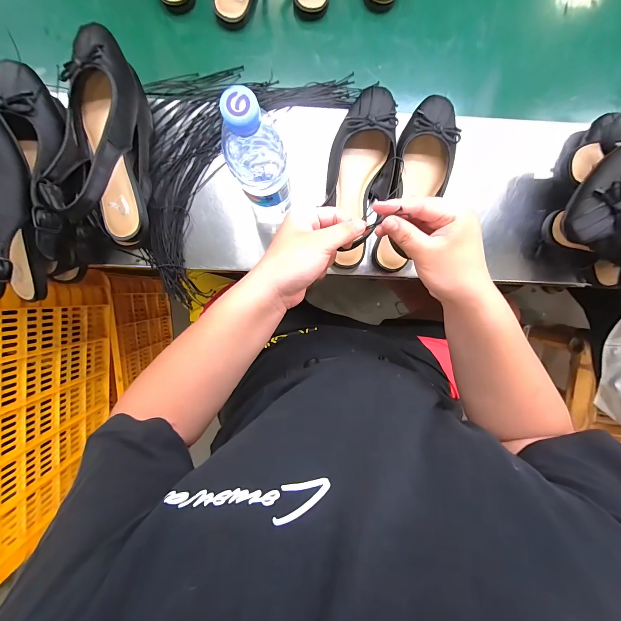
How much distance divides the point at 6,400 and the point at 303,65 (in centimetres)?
80.2

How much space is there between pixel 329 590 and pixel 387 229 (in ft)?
0.893

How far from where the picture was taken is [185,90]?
1.411ft

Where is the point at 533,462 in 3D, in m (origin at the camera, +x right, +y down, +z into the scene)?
(0.241, 0.165, 0.308)

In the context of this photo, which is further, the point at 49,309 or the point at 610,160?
the point at 49,309

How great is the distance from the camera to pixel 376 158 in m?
0.419

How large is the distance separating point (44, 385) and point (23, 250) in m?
0.443

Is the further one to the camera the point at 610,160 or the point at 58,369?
the point at 58,369

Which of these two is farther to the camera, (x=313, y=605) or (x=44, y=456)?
(x=44, y=456)

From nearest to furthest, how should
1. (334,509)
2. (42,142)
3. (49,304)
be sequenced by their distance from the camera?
(334,509) < (42,142) < (49,304)

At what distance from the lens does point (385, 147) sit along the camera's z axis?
415 millimetres

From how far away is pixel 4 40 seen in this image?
388mm

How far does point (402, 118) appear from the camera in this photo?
0.441 m

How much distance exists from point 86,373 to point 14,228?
56.6cm

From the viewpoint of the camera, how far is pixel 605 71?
0.460m

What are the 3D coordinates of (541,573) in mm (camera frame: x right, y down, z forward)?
(134, 152, 165)

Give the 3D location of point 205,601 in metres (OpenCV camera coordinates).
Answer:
(-0.051, 0.142, 0.139)

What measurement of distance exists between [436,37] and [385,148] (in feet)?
0.681

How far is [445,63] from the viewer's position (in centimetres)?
44.4

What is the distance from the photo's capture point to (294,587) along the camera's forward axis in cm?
14.2

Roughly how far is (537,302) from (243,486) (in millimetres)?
1564

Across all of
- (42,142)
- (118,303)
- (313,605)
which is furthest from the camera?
(118,303)

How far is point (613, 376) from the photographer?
2.218ft
